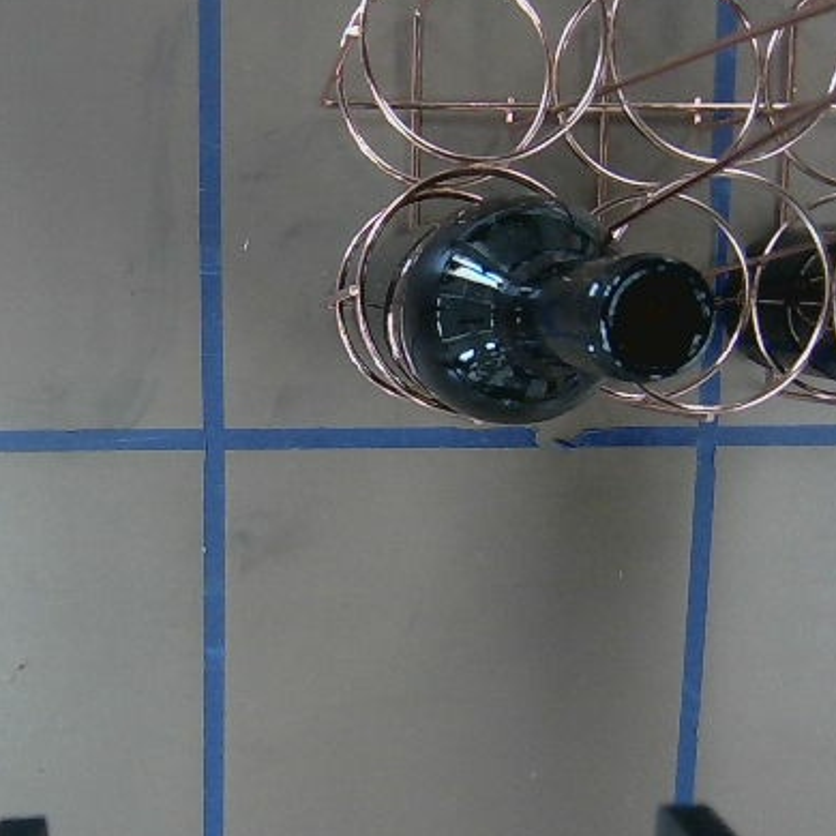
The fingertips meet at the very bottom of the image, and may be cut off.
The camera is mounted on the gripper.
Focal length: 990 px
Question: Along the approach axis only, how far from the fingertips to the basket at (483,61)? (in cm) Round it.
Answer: 31

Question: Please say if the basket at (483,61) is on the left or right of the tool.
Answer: right

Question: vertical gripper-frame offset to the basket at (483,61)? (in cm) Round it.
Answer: up by 22

